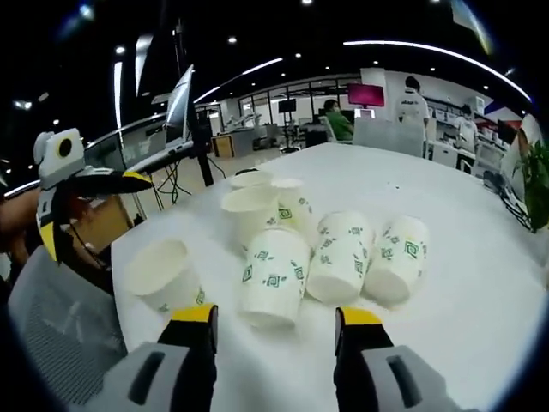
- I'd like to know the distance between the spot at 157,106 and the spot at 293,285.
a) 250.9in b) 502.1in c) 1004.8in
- a
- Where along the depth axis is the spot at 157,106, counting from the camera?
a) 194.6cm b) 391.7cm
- b
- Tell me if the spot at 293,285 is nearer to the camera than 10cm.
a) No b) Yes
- a
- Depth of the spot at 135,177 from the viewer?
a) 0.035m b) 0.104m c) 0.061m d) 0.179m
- d
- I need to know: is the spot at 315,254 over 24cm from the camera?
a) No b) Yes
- a
